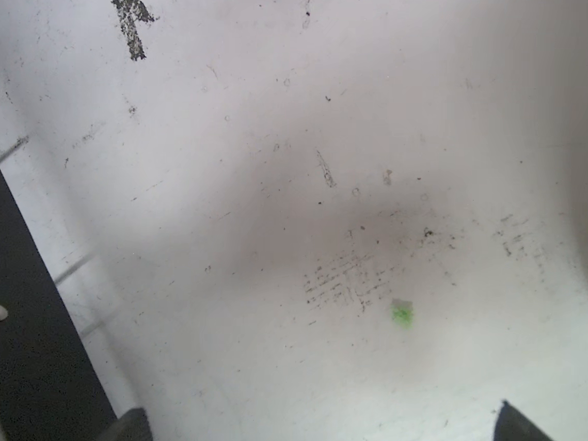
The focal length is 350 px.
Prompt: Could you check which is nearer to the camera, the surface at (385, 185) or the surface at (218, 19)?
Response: surface at (385, 185)

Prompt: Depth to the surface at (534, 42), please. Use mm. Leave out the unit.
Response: 168

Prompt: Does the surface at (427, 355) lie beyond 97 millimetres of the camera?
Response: Yep.

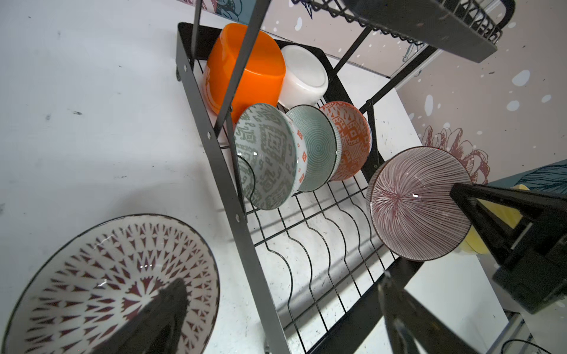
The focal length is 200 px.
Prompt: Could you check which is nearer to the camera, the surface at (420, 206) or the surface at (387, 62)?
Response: surface at (420, 206)

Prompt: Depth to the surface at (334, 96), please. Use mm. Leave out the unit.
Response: 408

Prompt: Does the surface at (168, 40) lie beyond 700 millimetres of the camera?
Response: Nope.

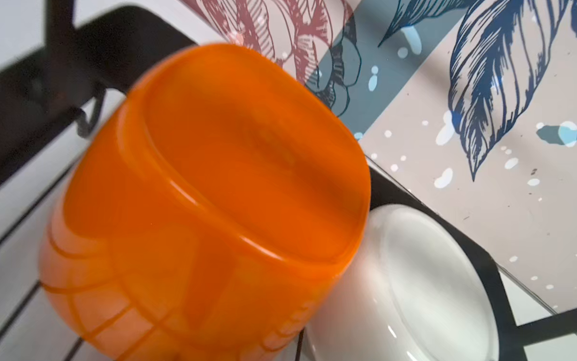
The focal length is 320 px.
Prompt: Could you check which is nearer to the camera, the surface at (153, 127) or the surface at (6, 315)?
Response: surface at (153, 127)

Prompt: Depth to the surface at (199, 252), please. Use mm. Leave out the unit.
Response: 87

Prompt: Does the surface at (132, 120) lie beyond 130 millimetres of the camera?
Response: Nope.

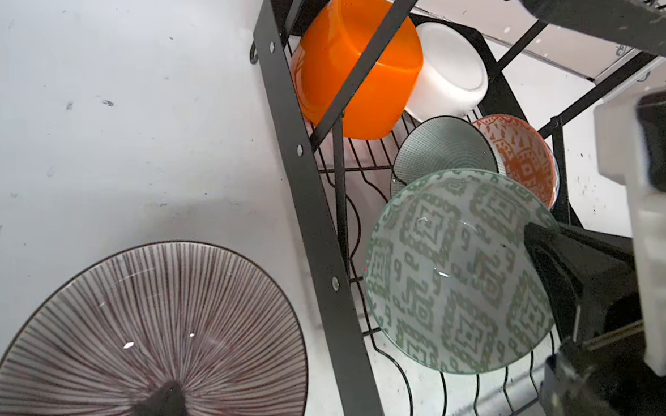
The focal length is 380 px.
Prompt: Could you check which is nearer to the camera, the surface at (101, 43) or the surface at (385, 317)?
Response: surface at (385, 317)

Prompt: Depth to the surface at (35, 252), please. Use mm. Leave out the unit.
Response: 251

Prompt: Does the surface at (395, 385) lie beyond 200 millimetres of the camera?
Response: Yep.

